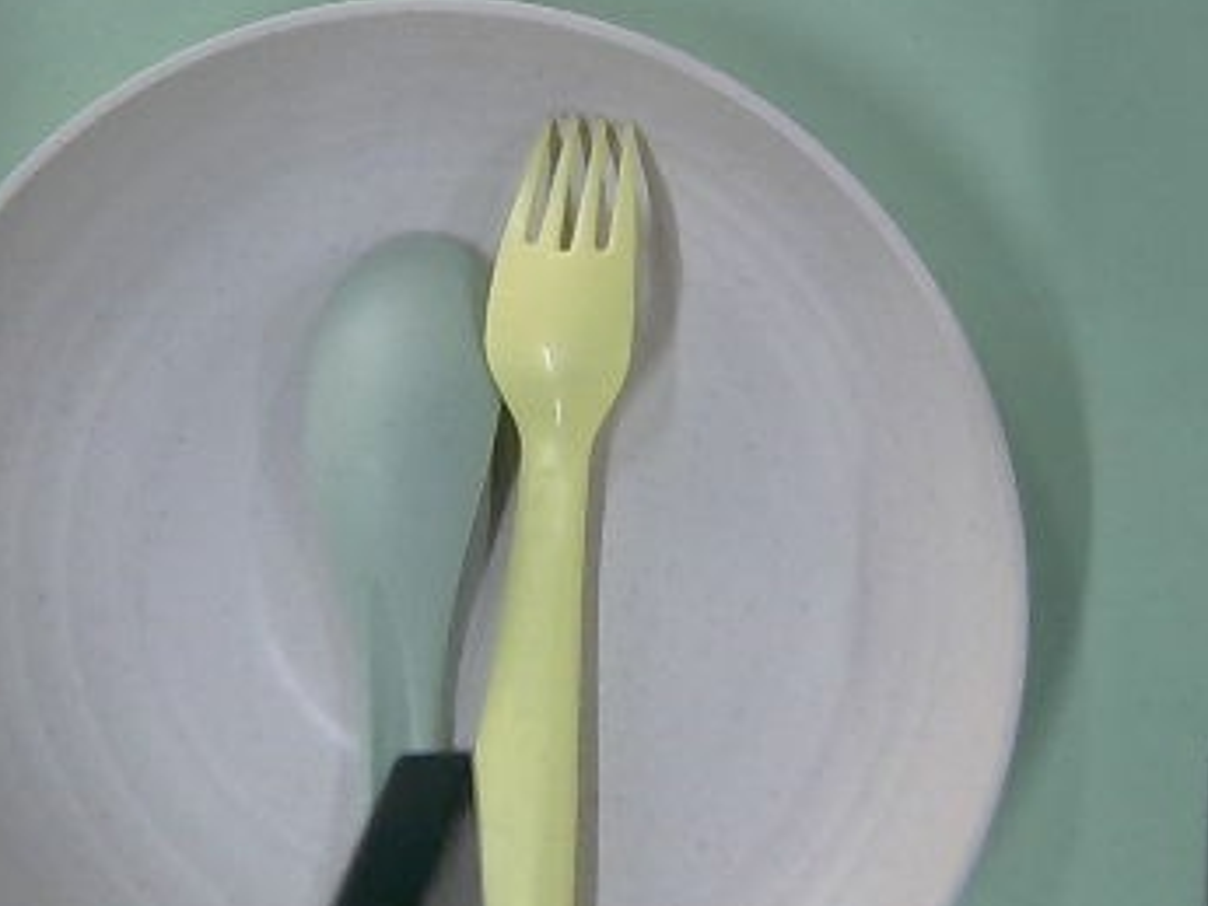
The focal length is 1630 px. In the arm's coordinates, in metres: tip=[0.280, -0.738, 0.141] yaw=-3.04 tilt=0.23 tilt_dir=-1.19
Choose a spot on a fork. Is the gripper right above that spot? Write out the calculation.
Fork: at (558, 309)
Going straight down, the gripper lands at: (841, 644)
Offset right in the image ≈ -0.045 m
Offset up in the image ≈ 0.059 m
Image right, in the arm's axes = (cos(yaw), sin(yaw)) = (cos(-3.04), sin(-3.04)) = (-0.995, -0.101)
Image up, in the arm's axes = (-sin(yaw), cos(yaw)) = (0.101, -0.995)
Move = offset right × image right + offset up × image up = -0.045 × (-0.995, -0.101) + 0.059 × (0.101, -0.995) = (0.051, -0.054) m
New position = tip + move = (0.280, -0.738) + (0.051, -0.054) = (0.331, -0.792) m
Length of the move = √(0.051² + (-0.054)²) = 0.074 m
Lined up (within 0.02 m)? 0.074 ≥ 0.02, so no
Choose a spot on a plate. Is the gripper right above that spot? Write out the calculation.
Plate: at (106, 694)
Going straight down, the gripper lands at: (841, 644)
Offset right in the image ≈ -0.131 m
Offset up in the image ≈ -0.008 m
Image right, in the arm's axes = (cos(yaw), sin(yaw)) = (cos(-3.04), sin(-3.04)) = (-0.995, -0.101)
Image up, in the arm's axes = (-sin(yaw), cos(yaw)) = (0.101, -0.995)
Move = offset right × image right + offset up × image up = -0.131 × (-0.995, -0.101) + (-0.008) × (0.101, -0.995) = (0.130, 0.021) m
New position = tip + move = (0.280, -0.738) + (0.130, 0.021) = (0.410, -0.717) m
Length of the move = √(0.130² + 0.021²) = 0.132 m
Lined up (within 0.02 m)? 0.132 ≥ 0.02, so no
